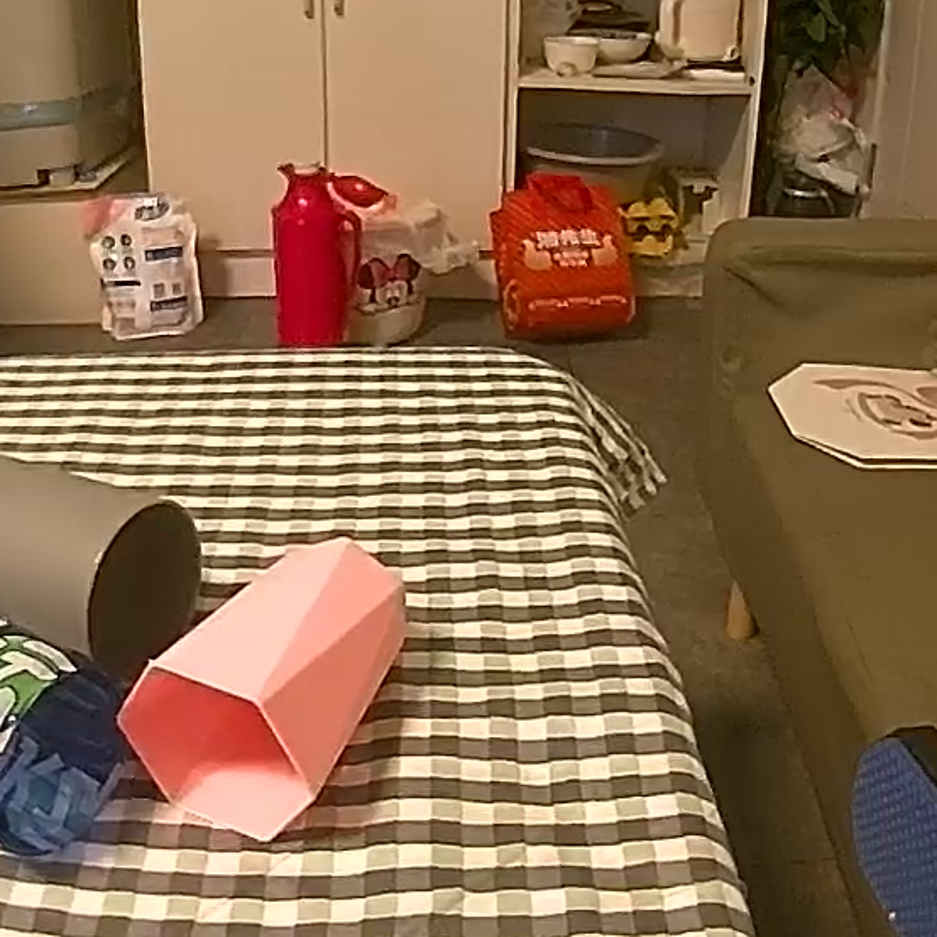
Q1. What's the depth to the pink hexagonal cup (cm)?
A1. 31.9 centimeters

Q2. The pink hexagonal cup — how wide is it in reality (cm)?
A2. 5.8 centimeters

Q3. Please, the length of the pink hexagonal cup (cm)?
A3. 10.6 centimeters

